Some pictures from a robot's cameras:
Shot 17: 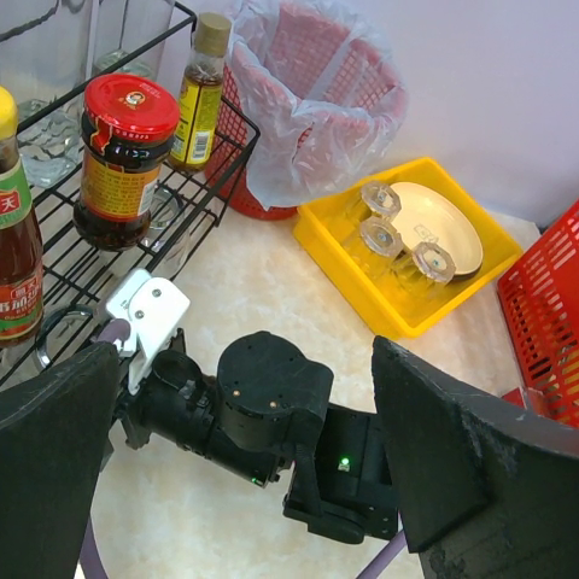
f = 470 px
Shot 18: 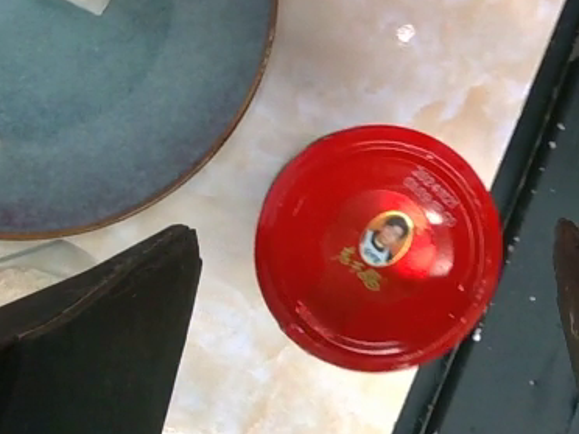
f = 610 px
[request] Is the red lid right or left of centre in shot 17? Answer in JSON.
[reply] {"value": "left"}
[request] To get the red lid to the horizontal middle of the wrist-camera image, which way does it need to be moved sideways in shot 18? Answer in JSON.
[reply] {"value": "left"}
